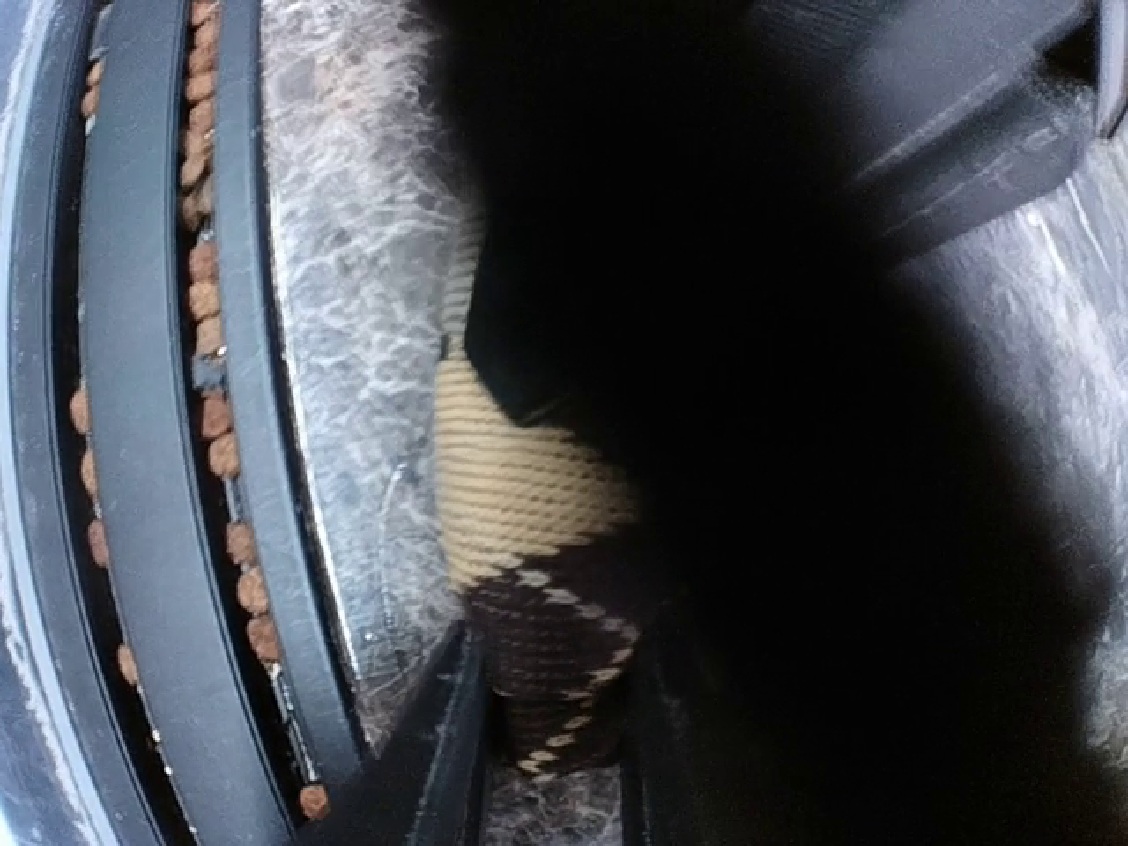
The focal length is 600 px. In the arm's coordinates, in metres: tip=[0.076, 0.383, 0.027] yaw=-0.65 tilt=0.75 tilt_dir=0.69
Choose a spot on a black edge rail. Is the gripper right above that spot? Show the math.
Black edge rail: pixel (272, 489)
Going straight down, the gripper lands at: (554, 639)
Offset right in the picture ≈ -0.044 m
Offset up in the picture ≈ 0.020 m
Picture right, in the arm's axes = (cos(yaw), sin(yaw)) = (cos(-0.65), sin(-0.65)) = (0.796, -0.605)
Picture up, in the arm's axes = (-sin(yaw), cos(yaw)) = (0.605, 0.796)
Move = offset right × picture right + offset up × picture up = -0.044 × (0.796, -0.605) + 0.020 × (0.605, 0.796) = (-0.023, 0.043) m
New position = tip + move = (0.076, 0.383) + (-0.023, 0.043) = (0.053, 0.426) m
Distance to move = √((-0.023)² + 0.043²) = 0.049 m
Lined up (within 0.02 m)? 0.049 ≥ 0.02, so no
